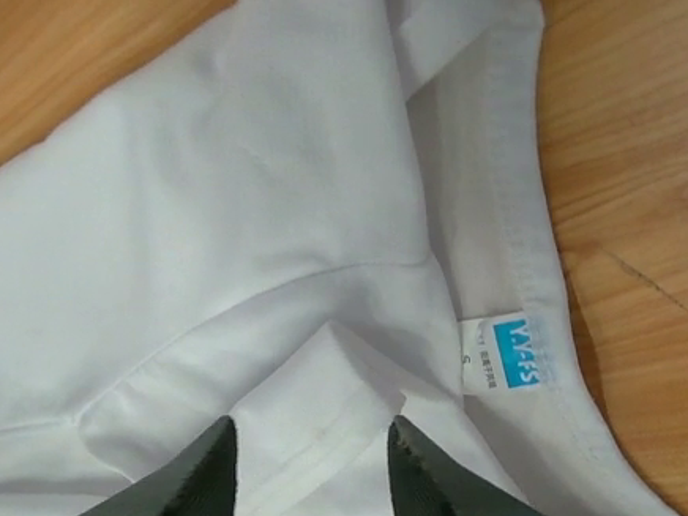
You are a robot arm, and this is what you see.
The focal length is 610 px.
Prompt: If the blue neck label at (515, 358) were moved farther out on its current side of the gripper, which way would it go in the image, left or right? Format: JSON
Response: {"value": "right"}

Prompt: If this image were projected onto a see-through screen, is the cloth at (215, 256) on the right or left for viewers on the projector's side? Format: JSON
Response: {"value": "left"}

Prompt: To shove the blue neck label at (515, 358) toward the middle of the image, which side of it do you press on, left or right? Format: JSON
Response: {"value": "right"}

